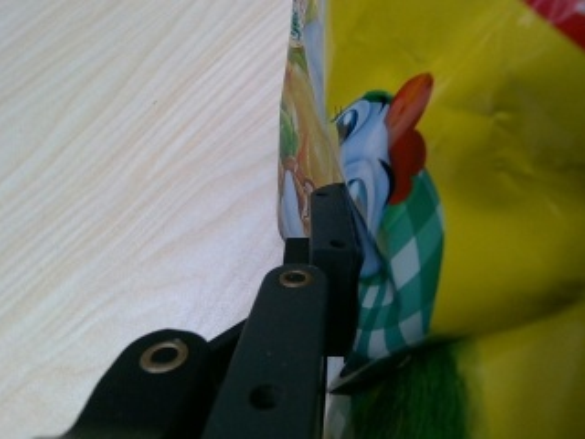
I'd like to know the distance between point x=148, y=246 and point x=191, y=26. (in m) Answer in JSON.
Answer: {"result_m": 0.138}
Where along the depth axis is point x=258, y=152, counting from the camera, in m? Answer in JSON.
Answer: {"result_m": 0.188}
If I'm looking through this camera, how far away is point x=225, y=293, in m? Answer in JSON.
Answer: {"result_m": 0.161}
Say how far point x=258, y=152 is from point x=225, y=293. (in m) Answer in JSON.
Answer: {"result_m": 0.067}
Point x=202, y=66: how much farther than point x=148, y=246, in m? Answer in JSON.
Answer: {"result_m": 0.043}
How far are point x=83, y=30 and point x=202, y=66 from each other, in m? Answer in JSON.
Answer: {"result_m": 0.091}
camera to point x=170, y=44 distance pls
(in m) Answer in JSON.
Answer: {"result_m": 0.233}
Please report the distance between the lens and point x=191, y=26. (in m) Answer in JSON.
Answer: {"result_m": 0.237}
